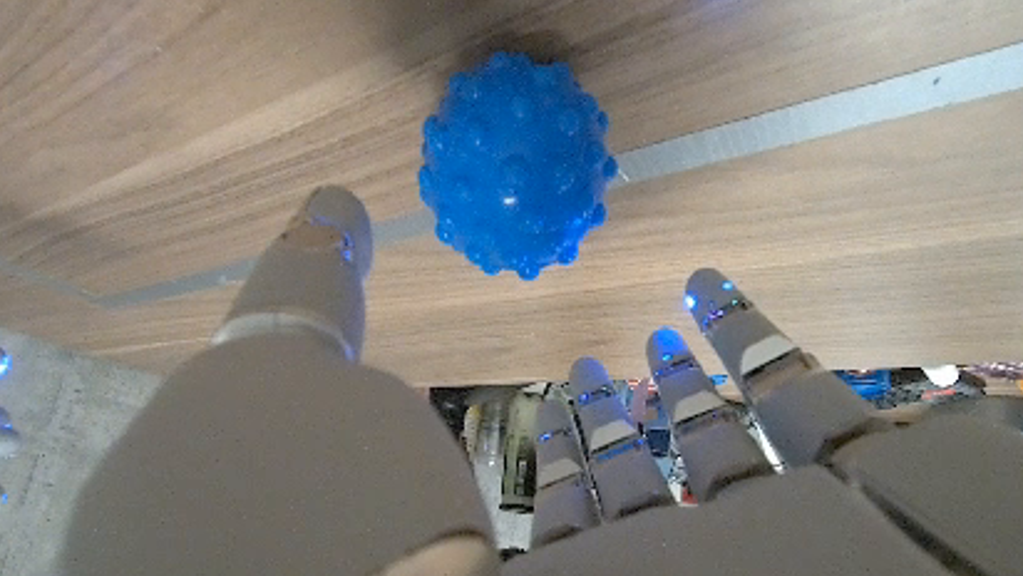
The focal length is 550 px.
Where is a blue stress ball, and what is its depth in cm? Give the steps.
Pixel: (517, 165)
Opposite edges: (424, 153), (605, 179)
Size in pixels = sqrt((605 - 424)^2 + (179 - 153)^2) = 183 px
True size: about 5.8 cm
Distance from the camera = focal length * true size / size in pixels = 550 * 5.8 / 183 = 17.4 cm
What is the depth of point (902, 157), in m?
0.21
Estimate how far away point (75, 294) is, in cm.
48.8
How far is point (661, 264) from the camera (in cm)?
31.0
